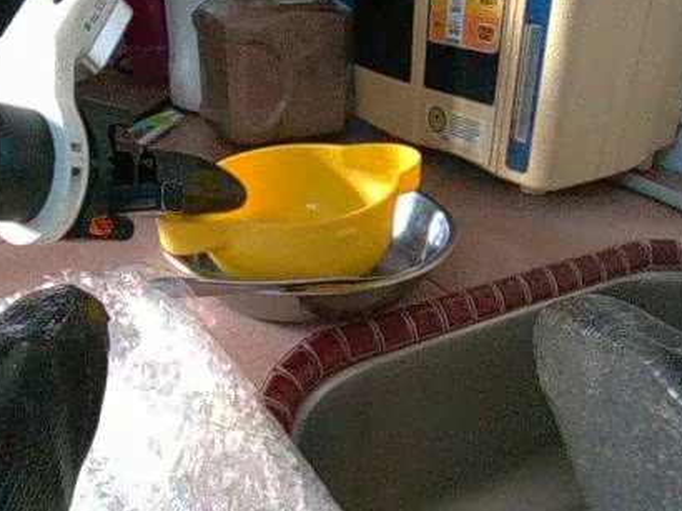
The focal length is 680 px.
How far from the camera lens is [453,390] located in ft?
1.195

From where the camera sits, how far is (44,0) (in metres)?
0.274

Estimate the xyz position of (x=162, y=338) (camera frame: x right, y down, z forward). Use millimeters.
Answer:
(-65, 30, 236)

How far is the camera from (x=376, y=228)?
1.070ft

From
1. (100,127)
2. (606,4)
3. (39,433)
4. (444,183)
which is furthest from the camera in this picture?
(444,183)

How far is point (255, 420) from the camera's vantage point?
0.682 feet

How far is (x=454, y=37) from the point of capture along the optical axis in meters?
0.453

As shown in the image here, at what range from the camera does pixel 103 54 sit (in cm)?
27.7

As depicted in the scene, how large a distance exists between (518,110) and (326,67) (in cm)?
18.1

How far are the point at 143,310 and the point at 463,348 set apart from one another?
18.0cm

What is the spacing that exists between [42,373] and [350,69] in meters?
0.519

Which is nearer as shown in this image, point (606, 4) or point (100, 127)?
point (100, 127)

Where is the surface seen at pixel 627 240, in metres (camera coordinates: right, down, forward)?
(0.172, -0.009, 0.417)

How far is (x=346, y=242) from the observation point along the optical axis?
0.318 metres

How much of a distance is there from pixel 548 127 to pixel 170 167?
0.768 ft

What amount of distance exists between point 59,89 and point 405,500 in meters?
0.279

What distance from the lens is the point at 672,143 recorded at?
1.693ft

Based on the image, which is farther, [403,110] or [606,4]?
[403,110]

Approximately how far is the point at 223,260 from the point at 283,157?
93 mm

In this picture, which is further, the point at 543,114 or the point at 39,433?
the point at 543,114

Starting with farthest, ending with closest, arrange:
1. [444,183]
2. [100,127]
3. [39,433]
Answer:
[444,183] > [100,127] > [39,433]

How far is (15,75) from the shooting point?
0.867 feet

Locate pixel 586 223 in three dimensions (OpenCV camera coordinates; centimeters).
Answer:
(15.4, -2.0, 43.7)
